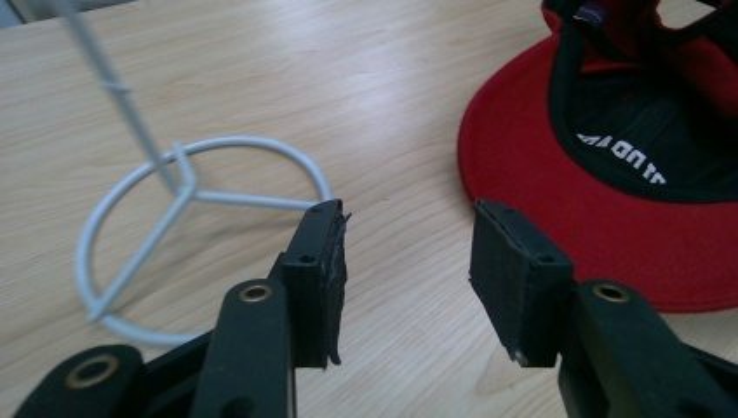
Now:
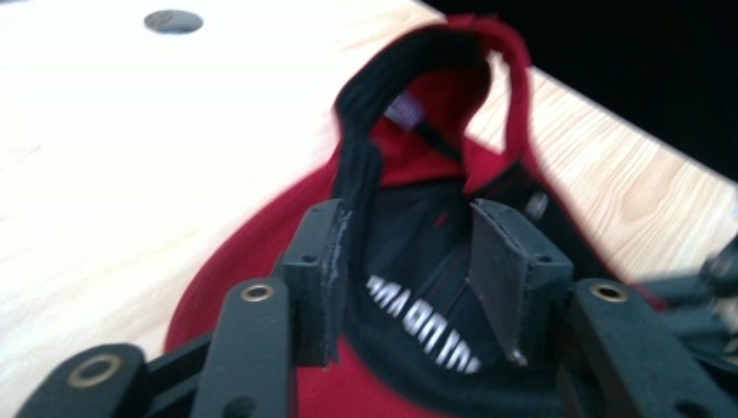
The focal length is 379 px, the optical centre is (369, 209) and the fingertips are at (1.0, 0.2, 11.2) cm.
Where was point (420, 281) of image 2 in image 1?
[619, 130]
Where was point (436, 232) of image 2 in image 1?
[625, 103]
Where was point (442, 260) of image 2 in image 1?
[638, 116]
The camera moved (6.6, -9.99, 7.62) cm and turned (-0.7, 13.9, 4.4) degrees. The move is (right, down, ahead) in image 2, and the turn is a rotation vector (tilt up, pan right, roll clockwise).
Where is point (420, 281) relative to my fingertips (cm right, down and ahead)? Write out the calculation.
Match in image 1: (619, 130)
Lens distortion: small
Without the rotation = (619, 130) rotated by (0.7, -13.9, -4.4) degrees = (498, 121)
Shift in y = 121 − 281 = -160 px
Pixels from centre = 121 − 209 = -88 px
Depth = (focal length × move down − pixels from centre × move ahead) ÷ shift = (379 × (-9.99) − (-88) × 7.62) ÷ (-160) = (-3786.21 − (-670.56)) ÷ (-160) = -3115.65 ÷ (-160) = 19.5 cm
Right of the camera = (x − centre x) × depth ÷ focal length = (420 − 369) × 19.5 ÷ 379 = 2.6 cm
Down from the camera = (y − centre y) × depth ÷ focal length = (281 − 209) × 19.5 ÷ 379 = 3.7 cm
From the fingertips = (right, down, depth) − fingertips = (2.6, 3.7, 19.5) − (1.0, 0.2, 11.2) = (1.6, 3.5, 8.3) cm
If I closed now, would that point be between the fingertips? no
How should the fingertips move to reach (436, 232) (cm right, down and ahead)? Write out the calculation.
Match in image 1: (625, 103)
Lens distortion: small
Without the rotation = (625, 103) rotated by (0.7, -13.9, -4.4) degrees = (501, 97)
Shift in y = 97 − 232 = -135 px
Pixels from centre = 97 − 209 = -112 px
Depth = (focal length × move down − pixels from centre × move ahead) ÷ shift = (379 × (-9.99) − (-112) × 7.62) ÷ (-135) = (-3786.21 − (-853.44)) ÷ (-135) = -2932.77 ÷ (-135) = 21.7 cm
Right of the camera = (x − centre x) × depth ÷ focal length = (436 − 369) × 21.7 ÷ 379 = 3.8 cm
Down from the camera = (y − centre y) × depth ÷ focal length = (232 − 209) × 21.7 ÷ 379 = 1.3 cm
From the fingertips = (right, down, depth) − fingertips = (3.8, 1.3, 21.7) − (1.0, 0.2, 11.2) = (2.8, 1.1, 10.5) cm
If I closed now, would that point be between the fingertips? no
